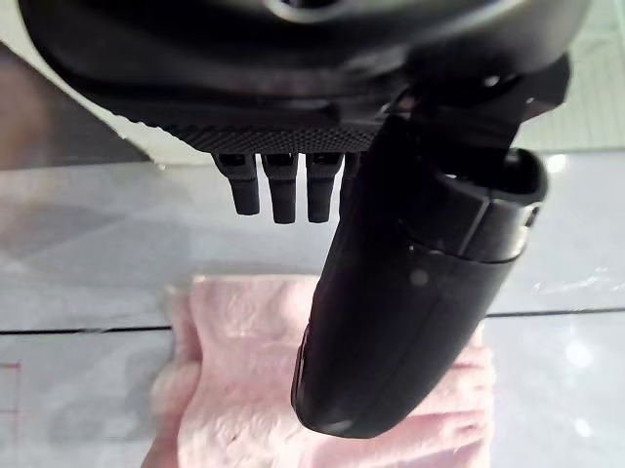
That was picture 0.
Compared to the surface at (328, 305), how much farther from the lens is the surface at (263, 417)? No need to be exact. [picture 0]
~229mm.

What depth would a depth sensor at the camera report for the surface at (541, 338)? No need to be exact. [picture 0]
~399mm.

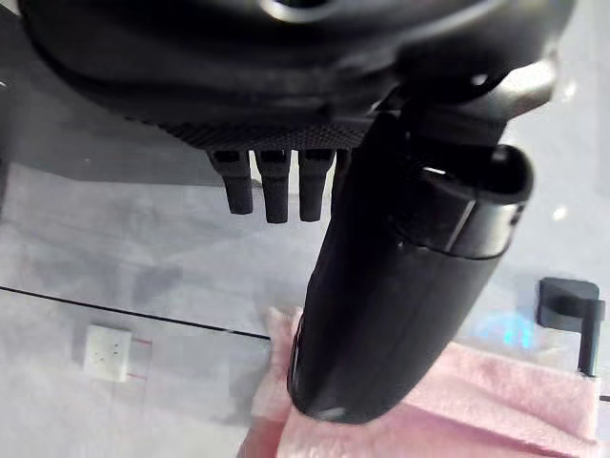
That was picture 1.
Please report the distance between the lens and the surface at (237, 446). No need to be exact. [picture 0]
~296mm.

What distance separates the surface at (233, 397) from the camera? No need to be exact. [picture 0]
~311mm.

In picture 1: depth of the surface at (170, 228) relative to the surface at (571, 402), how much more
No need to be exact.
~227mm.

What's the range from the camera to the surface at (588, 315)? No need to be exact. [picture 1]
~321mm.

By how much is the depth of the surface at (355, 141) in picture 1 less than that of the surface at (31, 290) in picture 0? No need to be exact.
346mm.

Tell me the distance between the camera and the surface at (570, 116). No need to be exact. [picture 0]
~422mm.

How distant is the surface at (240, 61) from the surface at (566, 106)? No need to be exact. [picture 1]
~484mm.

